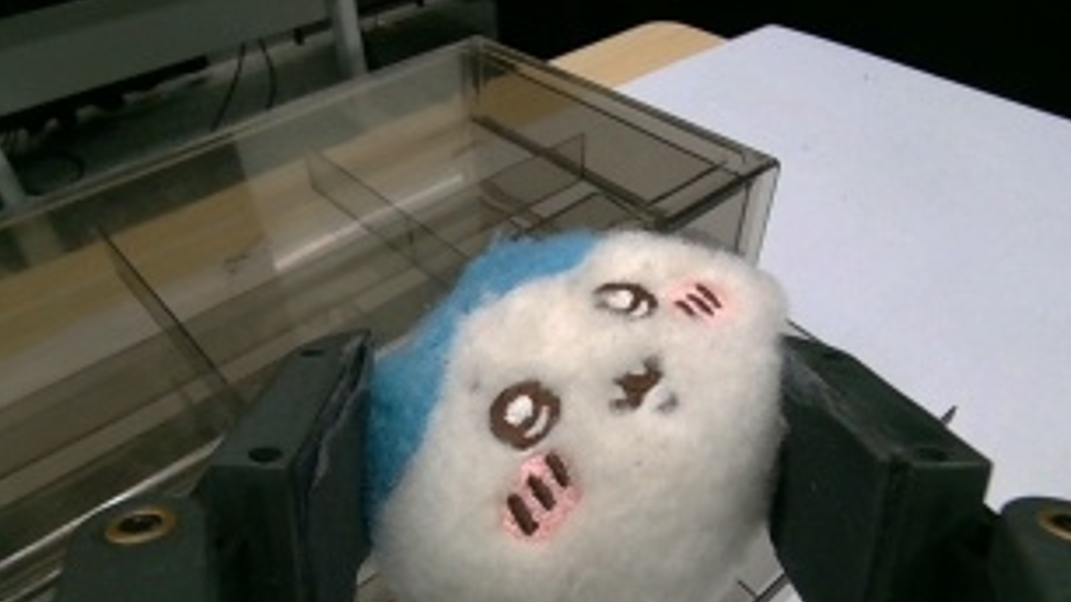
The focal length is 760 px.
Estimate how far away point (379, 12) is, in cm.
225.2
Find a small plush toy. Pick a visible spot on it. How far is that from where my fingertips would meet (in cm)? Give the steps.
Where the fingertips would meet: pixel (579, 435), depth ≈ 11.4 cm
Small plush toy: pixel (579, 421), depth ≈ 7.6 cm
Ahead = object depth − fingertip depth = 7.6 − 11.4 = -3.8 cm
Right of the fingertips ≈ -0.3 cm
Down from the fingertips ≈ -0.4 cm
Distance = √(ahead² + right² + down²) = √((-3.8)² + (-0.3)² + (-0.4)²) = 3.8 cm
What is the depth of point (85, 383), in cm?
22.0
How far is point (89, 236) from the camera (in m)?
0.219
